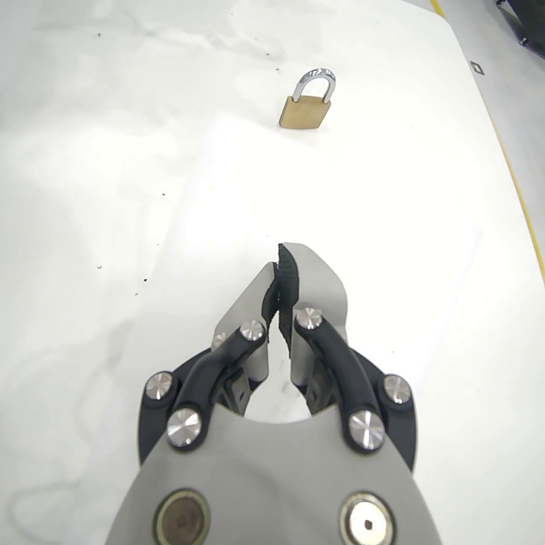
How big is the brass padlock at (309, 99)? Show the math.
Actual size ≈ 6.0 cm
Endpoints: (295, 128), (325, 68)
Size in pixels = sqrt((325 - 295)^2 + (128 - 68)^2) = 67 px
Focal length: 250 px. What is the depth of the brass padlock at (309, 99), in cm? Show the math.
Distance = focal length * actual size / size in pixels = 250 * 6.0 / 67 = 22.4 cm
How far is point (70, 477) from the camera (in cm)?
14.2
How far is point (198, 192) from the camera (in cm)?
21.6
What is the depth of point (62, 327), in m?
0.166
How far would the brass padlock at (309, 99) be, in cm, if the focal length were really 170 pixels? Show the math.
Distance = focal length * actual size / size in pixels = 170 * 6.0 / 67 = 15.2 cm
